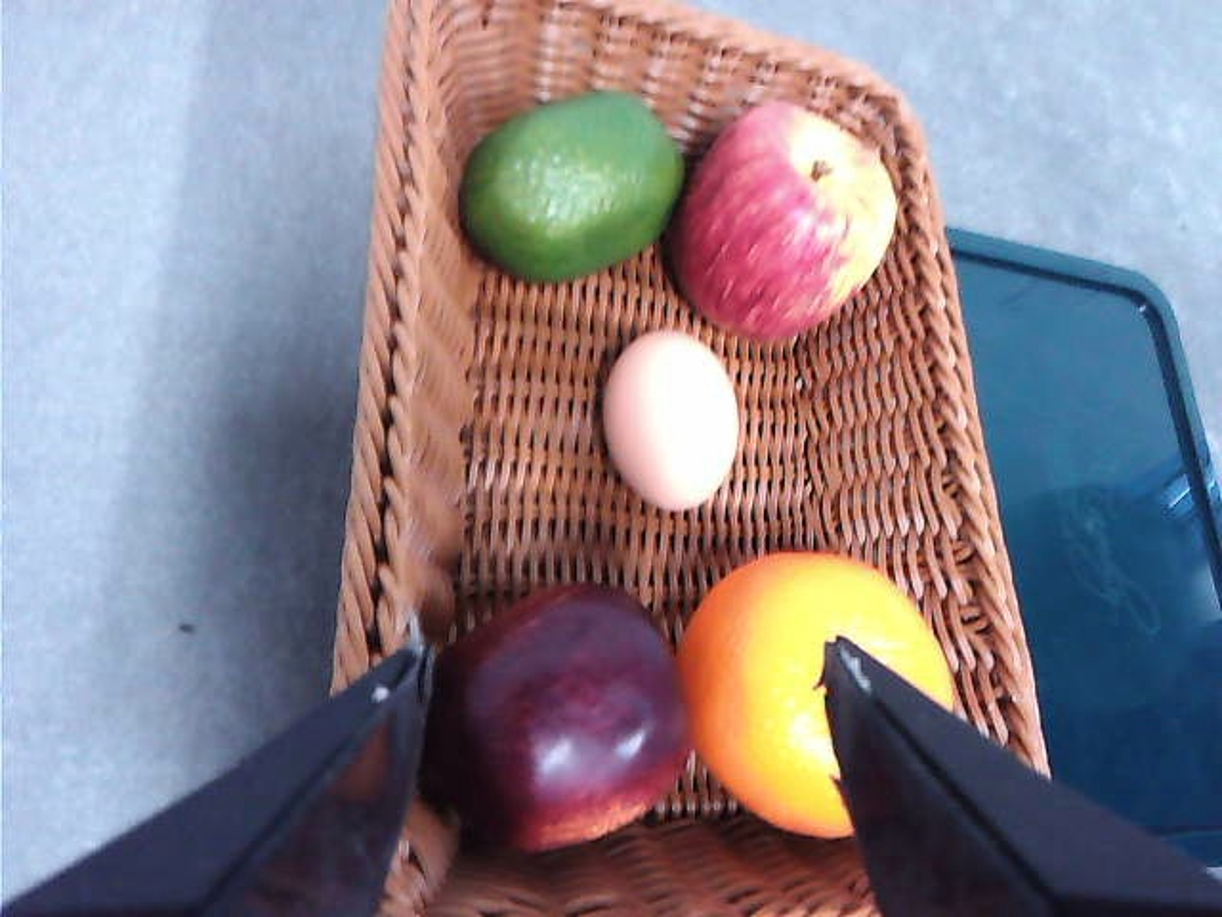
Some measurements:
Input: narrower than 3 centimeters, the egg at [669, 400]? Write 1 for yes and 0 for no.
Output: 0
